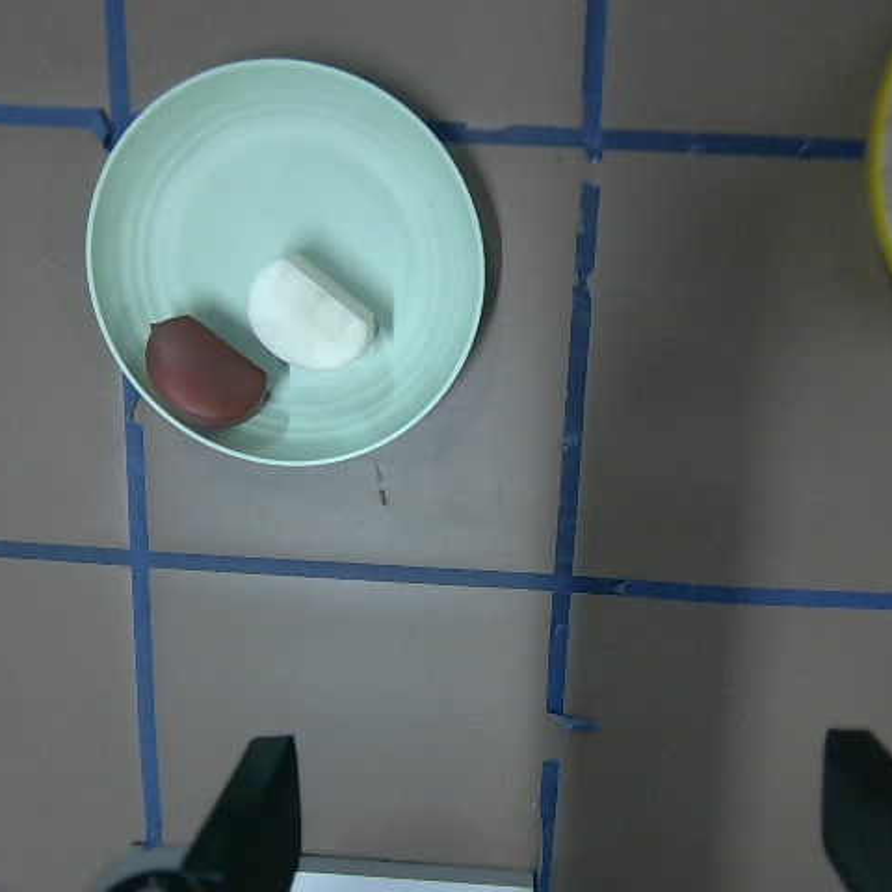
[request] Align with the plate at (266, 158): left or right? Answer in a sentence.
[reply] I'd say left.
[request] What's the depth of the plate at (266, 158) in this frame? Round it. Answer in a sentence.
[reply] It's about 44 centimeters away.
[request] up or down in the picture so the gripper points at the plate at (266, 158)
Tell me briefly.
[reply] Up.
